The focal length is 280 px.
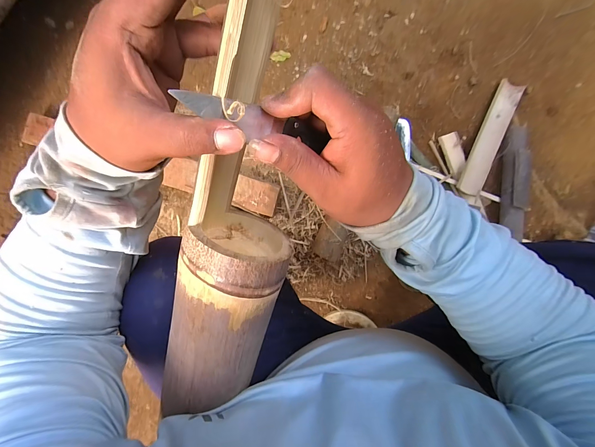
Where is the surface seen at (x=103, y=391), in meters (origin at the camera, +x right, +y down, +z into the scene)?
(-0.157, 0.136, 0.226)

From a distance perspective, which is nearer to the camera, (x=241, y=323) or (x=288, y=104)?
(x=288, y=104)

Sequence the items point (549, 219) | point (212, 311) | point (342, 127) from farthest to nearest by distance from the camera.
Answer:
1. point (549, 219)
2. point (212, 311)
3. point (342, 127)

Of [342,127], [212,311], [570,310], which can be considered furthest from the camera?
[570,310]

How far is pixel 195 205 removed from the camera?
7.41 inches

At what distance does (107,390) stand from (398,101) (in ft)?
2.76

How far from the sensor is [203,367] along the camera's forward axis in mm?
218

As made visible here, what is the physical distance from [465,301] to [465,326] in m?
0.04

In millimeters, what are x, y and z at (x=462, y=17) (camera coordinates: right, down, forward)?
(469, -586, 791)

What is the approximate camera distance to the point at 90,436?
0.19 m

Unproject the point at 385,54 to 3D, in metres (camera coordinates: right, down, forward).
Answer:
(0.243, -0.465, 0.769)

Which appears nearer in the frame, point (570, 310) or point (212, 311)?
point (212, 311)

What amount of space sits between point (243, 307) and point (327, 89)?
6.00 inches

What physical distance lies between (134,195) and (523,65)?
1097mm

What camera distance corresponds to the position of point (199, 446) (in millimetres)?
187

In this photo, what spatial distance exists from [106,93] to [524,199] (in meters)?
0.92

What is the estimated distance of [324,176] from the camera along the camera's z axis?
18.8 cm

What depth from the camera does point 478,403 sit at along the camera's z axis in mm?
206

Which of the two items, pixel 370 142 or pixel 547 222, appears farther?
pixel 547 222

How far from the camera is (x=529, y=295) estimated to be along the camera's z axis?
222 mm

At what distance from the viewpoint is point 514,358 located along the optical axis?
0.786 ft

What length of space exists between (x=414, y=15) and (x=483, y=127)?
1.201ft

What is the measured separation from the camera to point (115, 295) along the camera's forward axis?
262 millimetres
